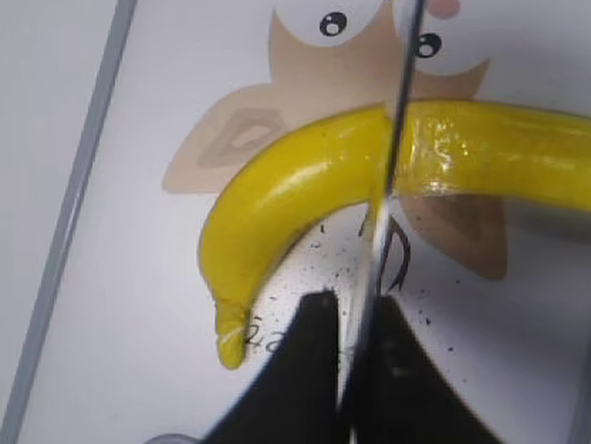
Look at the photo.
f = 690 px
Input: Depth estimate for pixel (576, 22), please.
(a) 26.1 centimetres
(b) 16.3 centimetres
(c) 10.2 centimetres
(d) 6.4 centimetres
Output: (a) 26.1 centimetres
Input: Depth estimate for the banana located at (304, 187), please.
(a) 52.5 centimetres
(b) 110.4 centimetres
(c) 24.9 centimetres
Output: (c) 24.9 centimetres
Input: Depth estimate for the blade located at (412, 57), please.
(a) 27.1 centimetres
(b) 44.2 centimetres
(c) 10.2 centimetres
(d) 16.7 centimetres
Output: (a) 27.1 centimetres
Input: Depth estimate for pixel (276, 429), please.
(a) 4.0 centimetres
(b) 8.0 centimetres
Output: (b) 8.0 centimetres
